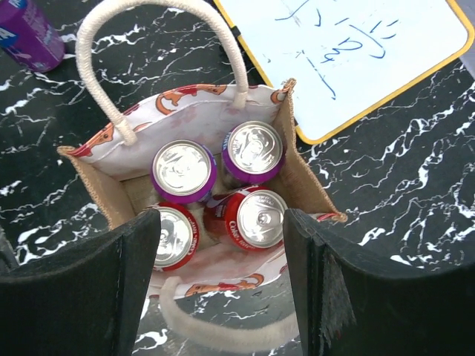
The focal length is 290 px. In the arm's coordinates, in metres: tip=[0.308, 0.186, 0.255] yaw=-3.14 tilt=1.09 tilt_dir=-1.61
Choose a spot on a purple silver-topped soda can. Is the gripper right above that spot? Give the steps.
Purple silver-topped soda can: pixel (253, 155)
Going straight down, the gripper lands at: (214, 228)
Offset right in the image ≈ 0.036 m
Offset up in the image ≈ 0.069 m
Image right, in the arm's axes = (cos(yaw), sin(yaw)) = (cos(-3.14), sin(-3.14)) = (-1.000, -0.002)
Image up, in the arm's axes = (-sin(yaw), cos(yaw)) = (0.002, -1.000)
Move = offset right · image right + offset up · image up = 0.036 · (-1.000, -0.002) + 0.069 · (0.002, -1.000) = (-0.036, -0.069) m
Target = tip + move = (0.308, 0.186) + (-0.036, -0.069) = (0.272, 0.117) m
Length of the move = √((-0.036)² + (-0.069)²) = 0.078 m
Lined up (within 0.02 m)? 0.078 ≥ 0.02, so no
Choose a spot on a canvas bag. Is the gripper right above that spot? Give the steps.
Canvas bag: pixel (113, 162)
Going straight down, the gripper lands at: (214, 228)
Offset right in the image ≈ -0.100 m
Offset up in the image ≈ 0.062 m
Image right, in the arm's axes = (cos(yaw), sin(yaw)) = (cos(-3.14), sin(-3.14)) = (-1.000, -0.002)
Image up, in the arm's axes = (-sin(yaw), cos(yaw)) = (0.002, -1.000)
Move = offset right · image right + offset up · image up = -0.100 · (-1.000, -0.002) + 0.062 · (0.002, -1.000) = (0.100, -0.062) m
Target = tip + move = (0.308, 0.186) + (0.100, -0.062) = (0.408, 0.124) m
Length of the move = √(0.100² + (-0.062)²) = 0.118 m
Lined up (within 0.02 m)? 0.118 ≥ 0.02, so no
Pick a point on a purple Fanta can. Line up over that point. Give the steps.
Purple Fanta can: pixel (30, 40)
Going straight down, the gripper lands at: (214, 228)
Offset right in the image ≈ -0.215 m
Offset up in the image ≈ 0.214 m
Image right, in the arm's axes = (cos(yaw), sin(yaw)) = (cos(-3.14), sin(-3.14)) = (-1.000, -0.002)
Image up, in the arm's axes = (-sin(yaw), cos(yaw)) = (0.002, -1.000)
Move = offset right · image right + offset up · image up = -0.215 · (-1.000, -0.002) + 0.214 · (0.002, -1.000) = (0.215, -0.214) m
Target = tip + move = (0.308, 0.186) + (0.215, -0.214) = (0.523, -0.028) m
Length of the move = √(0.215² + (-0.214)²) = 0.303 m
Already lined up (within 0.02 m)? 0.303 ≥ 0.02, so no
